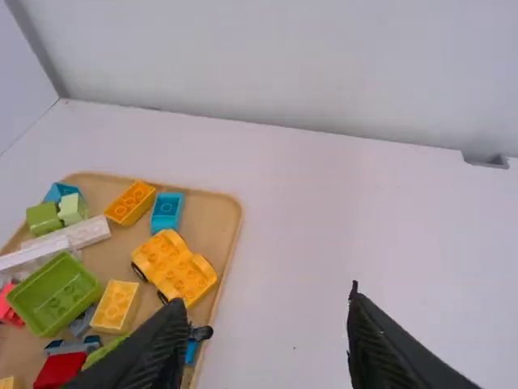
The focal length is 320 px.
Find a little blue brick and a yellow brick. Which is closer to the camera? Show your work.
Little blue brick: at (167, 211), depth ≈ 39.5 cm
Yellow brick: at (115, 307), depth ≈ 31.6 cm
Comparison: 31.6 < 39.5
Answer: yellow brick
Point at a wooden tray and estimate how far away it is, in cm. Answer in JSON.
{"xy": [219, 223], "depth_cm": 41.1}
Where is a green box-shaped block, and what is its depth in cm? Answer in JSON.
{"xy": [54, 295], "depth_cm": 32.3}
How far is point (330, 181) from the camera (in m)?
0.466
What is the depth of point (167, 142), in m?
0.515
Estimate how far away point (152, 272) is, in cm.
34.0
